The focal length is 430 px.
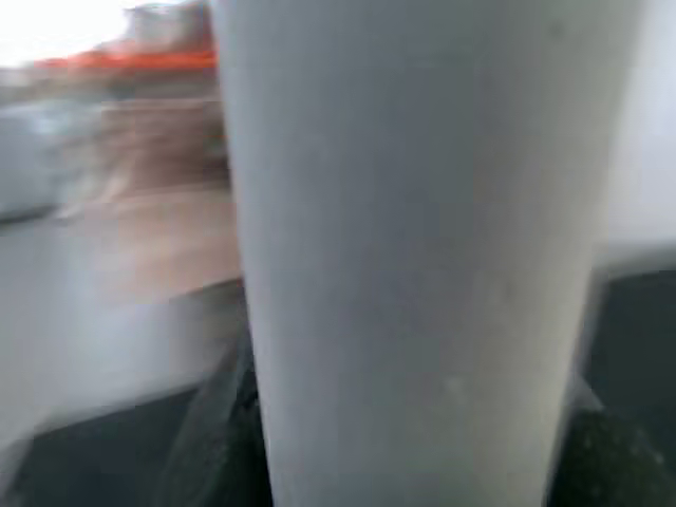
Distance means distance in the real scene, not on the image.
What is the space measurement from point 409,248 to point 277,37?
26 mm

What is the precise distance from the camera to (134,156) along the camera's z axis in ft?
2.852

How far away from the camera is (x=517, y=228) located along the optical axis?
0.048 metres

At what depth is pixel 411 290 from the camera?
0.049 m

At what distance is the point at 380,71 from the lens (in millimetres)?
40

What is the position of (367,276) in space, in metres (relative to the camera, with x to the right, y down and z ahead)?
(0.003, 0.003, 0.049)

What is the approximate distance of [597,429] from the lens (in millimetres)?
63

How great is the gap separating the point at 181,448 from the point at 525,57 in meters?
0.062

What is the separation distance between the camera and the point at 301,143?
0.046 m

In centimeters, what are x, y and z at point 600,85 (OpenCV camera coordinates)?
(2.8, -1.7, 4.6)

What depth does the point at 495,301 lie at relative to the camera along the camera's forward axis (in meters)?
0.051

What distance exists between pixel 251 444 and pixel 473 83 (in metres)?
0.053

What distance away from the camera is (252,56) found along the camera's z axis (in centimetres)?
4.5

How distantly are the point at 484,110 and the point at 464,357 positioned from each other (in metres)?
0.029

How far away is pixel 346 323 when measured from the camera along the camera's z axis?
2.04 inches

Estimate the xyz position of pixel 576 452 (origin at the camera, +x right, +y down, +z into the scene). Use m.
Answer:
(0.035, 0.030, 0.062)
